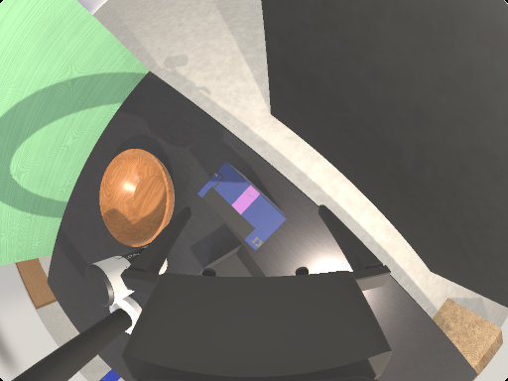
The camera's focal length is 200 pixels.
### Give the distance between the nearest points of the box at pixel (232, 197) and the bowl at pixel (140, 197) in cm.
6 cm

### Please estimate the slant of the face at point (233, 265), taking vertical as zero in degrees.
90°

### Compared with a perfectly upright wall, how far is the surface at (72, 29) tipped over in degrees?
0°

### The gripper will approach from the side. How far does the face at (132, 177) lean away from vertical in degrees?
47°

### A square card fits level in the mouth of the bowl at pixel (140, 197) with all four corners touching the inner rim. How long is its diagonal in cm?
13 cm

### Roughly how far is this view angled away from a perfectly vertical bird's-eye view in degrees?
6°

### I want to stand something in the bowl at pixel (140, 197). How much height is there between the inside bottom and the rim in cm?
5 cm

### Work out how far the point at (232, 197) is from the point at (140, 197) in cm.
20 cm

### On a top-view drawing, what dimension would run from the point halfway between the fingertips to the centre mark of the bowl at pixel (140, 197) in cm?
18 cm

